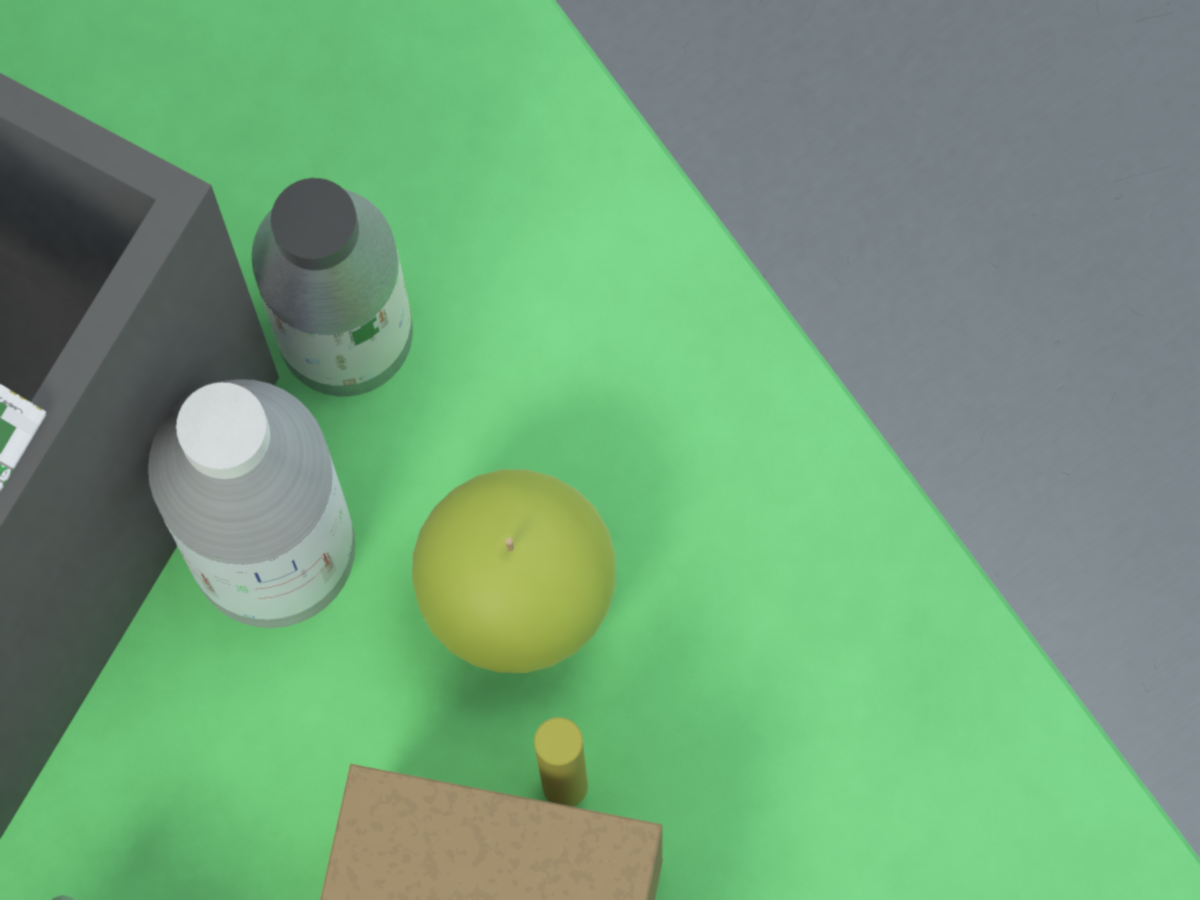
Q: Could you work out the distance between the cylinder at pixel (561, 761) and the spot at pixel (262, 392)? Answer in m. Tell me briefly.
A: roughly 0.16 m
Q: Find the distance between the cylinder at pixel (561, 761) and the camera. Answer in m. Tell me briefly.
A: Looks like 1.30 m.
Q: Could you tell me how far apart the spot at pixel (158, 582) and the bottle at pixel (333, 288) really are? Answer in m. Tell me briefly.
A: ~0.15 m
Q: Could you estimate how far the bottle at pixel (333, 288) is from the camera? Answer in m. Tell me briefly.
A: Roughly 1.33 m from the viewpoint.
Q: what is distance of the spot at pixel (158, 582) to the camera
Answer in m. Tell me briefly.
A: That's 1.41 m.
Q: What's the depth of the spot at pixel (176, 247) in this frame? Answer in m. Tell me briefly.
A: Around 1.22 m.
